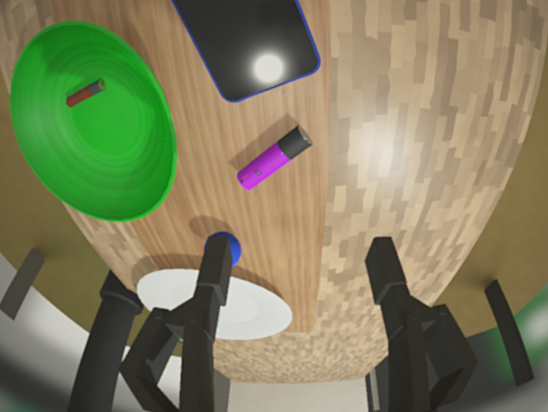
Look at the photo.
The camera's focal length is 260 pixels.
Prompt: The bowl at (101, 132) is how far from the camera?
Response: 189 millimeters

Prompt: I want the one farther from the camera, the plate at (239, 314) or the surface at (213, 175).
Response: The plate at (239, 314)

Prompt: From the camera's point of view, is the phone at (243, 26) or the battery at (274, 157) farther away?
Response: The battery

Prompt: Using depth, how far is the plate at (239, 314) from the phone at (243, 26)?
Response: 398 millimeters

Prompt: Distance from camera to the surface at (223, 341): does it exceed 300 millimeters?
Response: Yes

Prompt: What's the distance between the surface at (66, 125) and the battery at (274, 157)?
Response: 201 millimeters

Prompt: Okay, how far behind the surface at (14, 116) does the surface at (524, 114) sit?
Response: 25 millimeters

